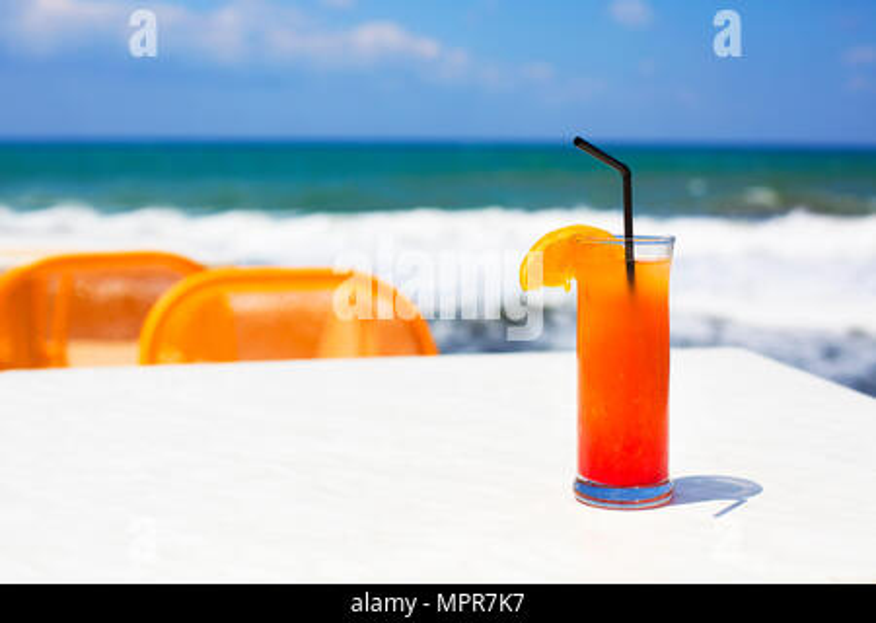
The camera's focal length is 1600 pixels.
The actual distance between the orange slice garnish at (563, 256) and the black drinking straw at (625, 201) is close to 5.0 cm.
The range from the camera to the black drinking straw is 95.5 cm.
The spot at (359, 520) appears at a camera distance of 96.2 cm.
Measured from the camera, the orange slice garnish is 96.7 cm away.
